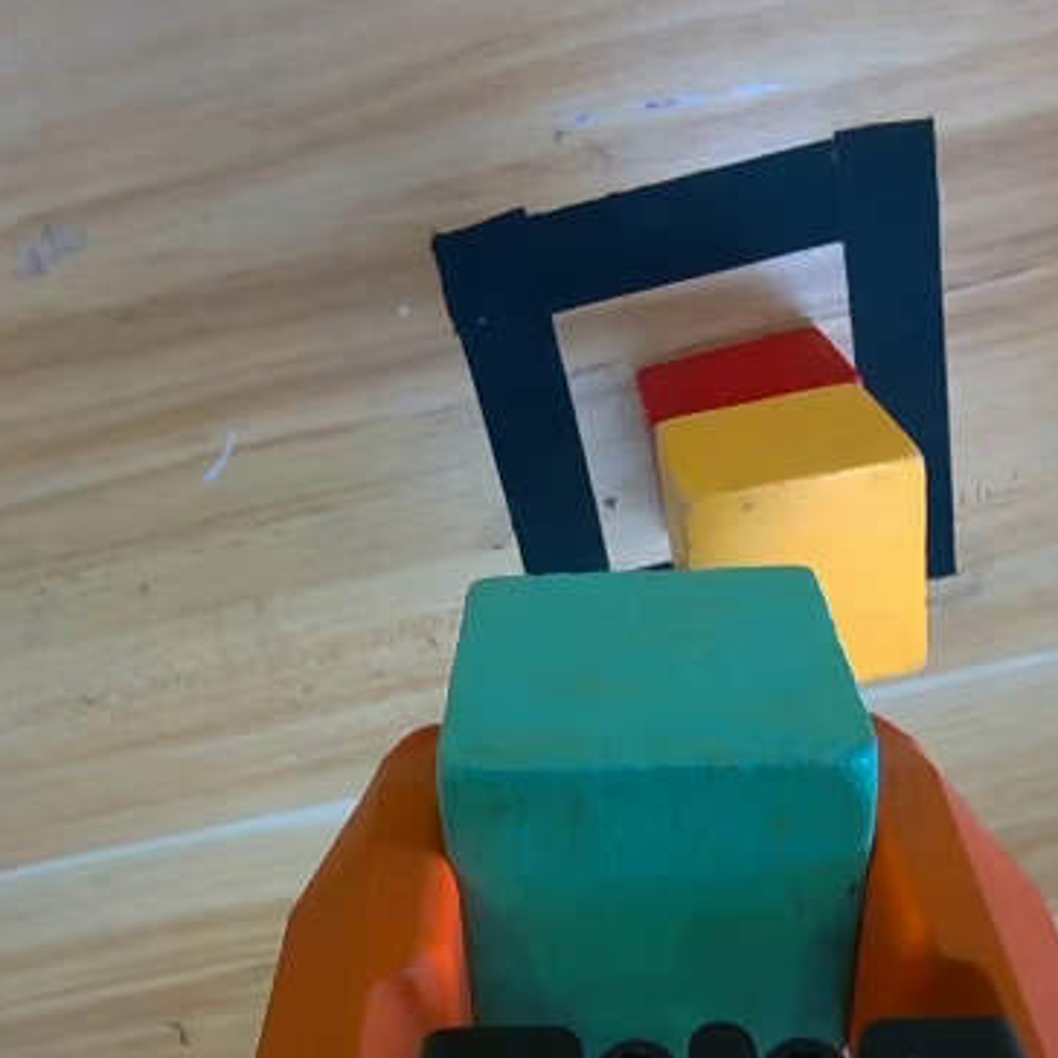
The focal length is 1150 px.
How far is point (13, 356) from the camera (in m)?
0.240
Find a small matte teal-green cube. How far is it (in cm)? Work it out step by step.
Location: (655, 739)
Endpoints: (444, 822), (876, 806)
Size in the image = sqrt((876 - 444)**2 + (822 - 806)**2) = 432 px
Physical size ~ 4.0 cm
Depth = focal length * physical size / size in the image = 1150 * 4.0 / 432 = 10.6 cm
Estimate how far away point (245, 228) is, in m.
0.229
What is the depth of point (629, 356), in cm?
24.6
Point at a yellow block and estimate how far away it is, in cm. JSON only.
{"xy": [797, 478], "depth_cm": 17.8}
